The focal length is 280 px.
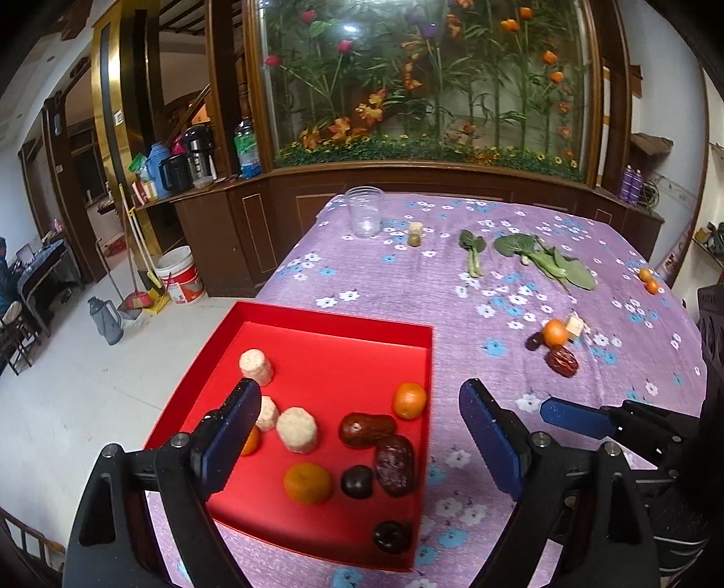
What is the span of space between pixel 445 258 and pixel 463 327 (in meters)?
0.171

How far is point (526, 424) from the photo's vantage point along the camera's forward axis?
0.216m

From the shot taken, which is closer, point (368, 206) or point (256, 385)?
point (256, 385)

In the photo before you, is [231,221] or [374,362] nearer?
[374,362]

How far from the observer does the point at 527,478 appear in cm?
5.6

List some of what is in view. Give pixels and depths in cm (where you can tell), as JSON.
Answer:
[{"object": "red date", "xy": [562, 361], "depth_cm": 24.9}, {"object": "bucket", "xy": [179, 276], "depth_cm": 154.0}, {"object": "clear jar", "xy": [364, 211]}, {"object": "small green fruit", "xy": [413, 240], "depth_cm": 48.8}, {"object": "dark plum", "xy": [534, 342], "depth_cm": 28.1}, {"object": "red tray", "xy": [335, 317], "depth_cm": 30.3}]

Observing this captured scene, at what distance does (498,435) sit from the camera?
7.4 cm

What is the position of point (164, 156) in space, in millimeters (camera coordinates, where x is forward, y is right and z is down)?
(1149, -1147, -864)

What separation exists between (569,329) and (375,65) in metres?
1.366

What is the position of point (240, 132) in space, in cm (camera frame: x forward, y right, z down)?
(114.8, -62.9, -89.6)

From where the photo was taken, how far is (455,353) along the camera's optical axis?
299 millimetres

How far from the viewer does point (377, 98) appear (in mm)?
1064

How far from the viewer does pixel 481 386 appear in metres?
0.102

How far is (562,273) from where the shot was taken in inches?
14.79

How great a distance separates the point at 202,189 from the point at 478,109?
1510 millimetres

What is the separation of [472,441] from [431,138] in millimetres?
1389

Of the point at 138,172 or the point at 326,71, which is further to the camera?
the point at 138,172

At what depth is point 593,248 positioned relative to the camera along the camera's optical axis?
48.1cm
